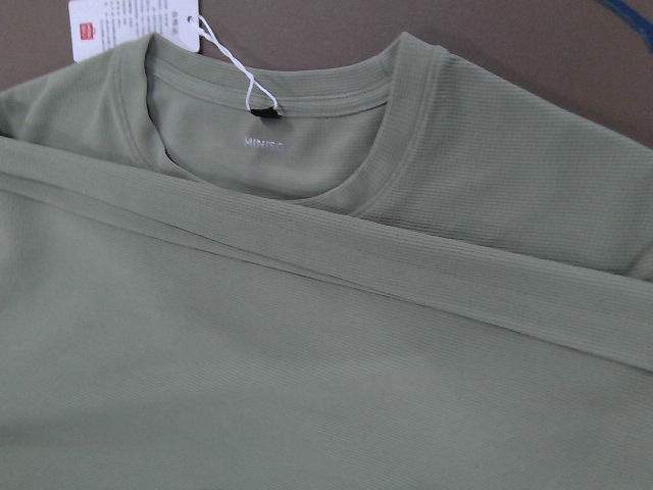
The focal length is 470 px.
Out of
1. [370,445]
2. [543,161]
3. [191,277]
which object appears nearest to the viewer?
[543,161]

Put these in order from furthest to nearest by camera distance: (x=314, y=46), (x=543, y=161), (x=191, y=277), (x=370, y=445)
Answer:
(x=191, y=277) → (x=370, y=445) → (x=314, y=46) → (x=543, y=161)

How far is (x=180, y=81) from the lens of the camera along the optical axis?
0.302 metres

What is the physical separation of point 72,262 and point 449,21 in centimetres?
30.0

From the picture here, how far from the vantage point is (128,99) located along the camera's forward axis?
0.309 meters

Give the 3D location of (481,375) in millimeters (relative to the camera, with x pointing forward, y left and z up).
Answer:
(271, -88, -76)

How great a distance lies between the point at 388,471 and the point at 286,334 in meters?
0.106

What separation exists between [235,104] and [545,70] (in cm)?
17.6

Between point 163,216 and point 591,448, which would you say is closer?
point 591,448

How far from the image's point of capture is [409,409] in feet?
0.927

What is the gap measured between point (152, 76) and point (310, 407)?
23.8 centimetres

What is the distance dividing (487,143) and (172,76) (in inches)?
7.83

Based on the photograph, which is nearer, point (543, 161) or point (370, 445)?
point (543, 161)

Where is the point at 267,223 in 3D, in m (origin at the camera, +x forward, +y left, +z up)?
(0.293, 0.037, 0.013)

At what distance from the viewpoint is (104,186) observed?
32.3 centimetres

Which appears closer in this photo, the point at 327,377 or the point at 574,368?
the point at 574,368

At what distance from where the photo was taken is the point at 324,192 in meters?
0.283

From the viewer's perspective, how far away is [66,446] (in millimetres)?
385

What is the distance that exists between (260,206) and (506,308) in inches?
6.11

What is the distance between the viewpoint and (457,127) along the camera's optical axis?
0.255m

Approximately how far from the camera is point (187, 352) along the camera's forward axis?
32.3 cm

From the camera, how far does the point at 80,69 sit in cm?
31.4

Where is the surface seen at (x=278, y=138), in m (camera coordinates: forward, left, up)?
(0.287, 0.030, 0.064)
